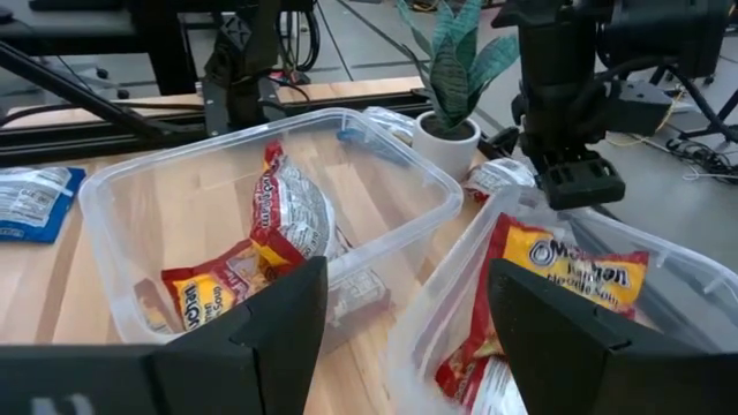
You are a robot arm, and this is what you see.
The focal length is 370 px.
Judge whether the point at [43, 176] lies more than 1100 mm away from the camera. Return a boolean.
false

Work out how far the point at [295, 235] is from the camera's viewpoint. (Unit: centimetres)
It's 30.8 cm away.

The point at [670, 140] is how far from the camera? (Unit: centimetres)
Looks like 259.9 cm.

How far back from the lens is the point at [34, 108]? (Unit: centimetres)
Approximately 59.6 cm.

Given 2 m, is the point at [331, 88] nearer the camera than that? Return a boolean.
true

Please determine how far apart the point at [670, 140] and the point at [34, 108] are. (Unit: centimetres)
Somewhere around 332.3 cm.

